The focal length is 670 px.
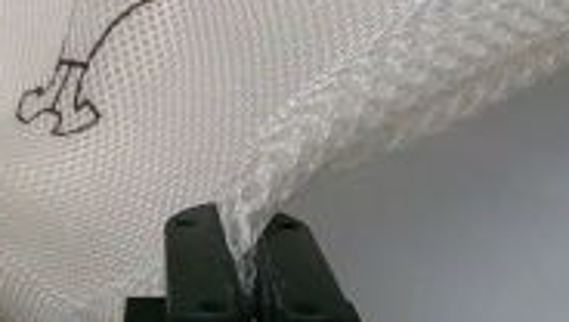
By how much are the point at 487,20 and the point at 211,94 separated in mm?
112

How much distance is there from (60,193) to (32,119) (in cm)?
4.2

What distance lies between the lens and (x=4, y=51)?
27.6 centimetres

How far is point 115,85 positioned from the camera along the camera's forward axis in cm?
24.4

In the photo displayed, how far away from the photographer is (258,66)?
232mm

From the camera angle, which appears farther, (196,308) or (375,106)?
(375,106)

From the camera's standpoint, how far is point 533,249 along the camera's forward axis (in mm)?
202

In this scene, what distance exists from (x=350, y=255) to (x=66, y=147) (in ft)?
0.35

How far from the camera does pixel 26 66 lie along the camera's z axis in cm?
26.6

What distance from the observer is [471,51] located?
136 millimetres

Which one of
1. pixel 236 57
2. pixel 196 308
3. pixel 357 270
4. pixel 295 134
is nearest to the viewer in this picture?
pixel 196 308

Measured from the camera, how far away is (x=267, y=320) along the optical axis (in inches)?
3.38

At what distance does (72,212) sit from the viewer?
215 mm

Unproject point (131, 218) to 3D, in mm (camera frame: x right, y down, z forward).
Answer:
(-49, 18, 211)

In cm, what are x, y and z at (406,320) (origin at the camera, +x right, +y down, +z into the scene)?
(3.3, 4.4, 18.8)

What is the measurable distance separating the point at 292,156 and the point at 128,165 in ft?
0.39

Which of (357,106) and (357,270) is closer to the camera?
(357,106)

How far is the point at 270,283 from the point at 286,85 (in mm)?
143

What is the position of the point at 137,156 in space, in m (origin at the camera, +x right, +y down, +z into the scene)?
(-0.050, -0.002, 0.227)

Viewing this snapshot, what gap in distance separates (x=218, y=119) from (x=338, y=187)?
0.05 meters

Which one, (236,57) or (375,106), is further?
(236,57)

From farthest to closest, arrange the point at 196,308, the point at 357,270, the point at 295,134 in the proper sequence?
1. the point at 357,270
2. the point at 295,134
3. the point at 196,308

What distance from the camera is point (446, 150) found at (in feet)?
0.75
